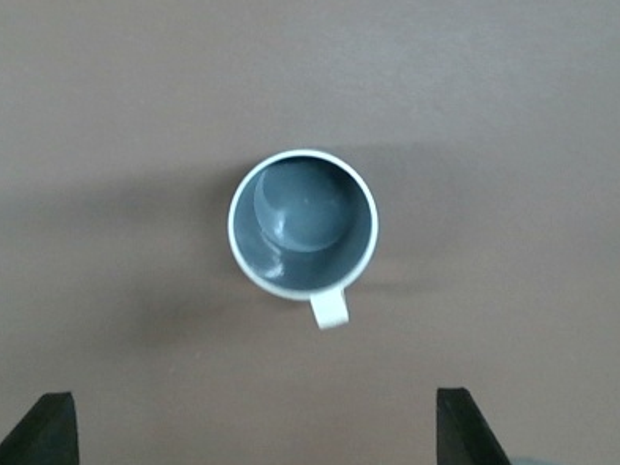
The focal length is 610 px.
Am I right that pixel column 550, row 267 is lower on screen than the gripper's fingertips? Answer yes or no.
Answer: no
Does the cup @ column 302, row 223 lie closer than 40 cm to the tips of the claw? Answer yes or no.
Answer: yes
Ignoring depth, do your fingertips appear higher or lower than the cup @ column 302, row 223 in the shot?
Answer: lower
